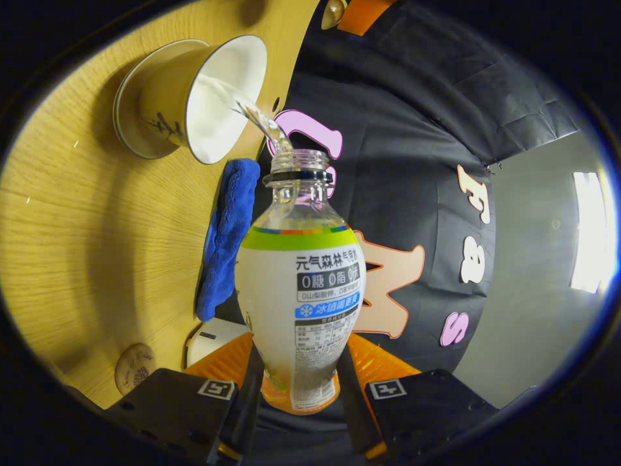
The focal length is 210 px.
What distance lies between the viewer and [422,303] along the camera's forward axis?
0.721 m

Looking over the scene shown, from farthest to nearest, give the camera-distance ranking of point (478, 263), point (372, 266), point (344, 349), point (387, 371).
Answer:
1. point (478, 263)
2. point (372, 266)
3. point (344, 349)
4. point (387, 371)

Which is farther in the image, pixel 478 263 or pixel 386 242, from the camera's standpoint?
pixel 478 263

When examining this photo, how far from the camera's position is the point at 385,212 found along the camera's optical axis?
759 millimetres

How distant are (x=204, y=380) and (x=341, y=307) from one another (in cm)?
7.9

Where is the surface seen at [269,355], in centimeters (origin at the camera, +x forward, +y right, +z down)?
(9.0, -2.1, 7.3)

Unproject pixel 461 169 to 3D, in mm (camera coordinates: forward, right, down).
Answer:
(892, 858, -414)

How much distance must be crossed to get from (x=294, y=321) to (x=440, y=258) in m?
0.902

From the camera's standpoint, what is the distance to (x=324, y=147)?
2.464 feet

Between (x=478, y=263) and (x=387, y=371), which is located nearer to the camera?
(x=387, y=371)

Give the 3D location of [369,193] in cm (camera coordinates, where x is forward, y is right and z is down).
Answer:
(77.0, 23.1, -17.3)

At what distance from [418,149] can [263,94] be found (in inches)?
31.38

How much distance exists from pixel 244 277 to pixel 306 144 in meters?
0.768

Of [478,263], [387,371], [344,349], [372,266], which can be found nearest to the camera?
[387,371]

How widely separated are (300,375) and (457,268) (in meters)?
0.992

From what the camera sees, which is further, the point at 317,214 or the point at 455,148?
the point at 455,148

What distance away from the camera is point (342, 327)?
87 millimetres

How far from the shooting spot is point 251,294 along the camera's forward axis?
8.4cm

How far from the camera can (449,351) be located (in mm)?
745

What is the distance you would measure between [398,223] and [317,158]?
738 millimetres

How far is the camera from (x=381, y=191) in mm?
778

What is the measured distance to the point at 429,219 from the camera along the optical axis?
787 millimetres

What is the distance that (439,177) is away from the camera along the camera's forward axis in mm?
861
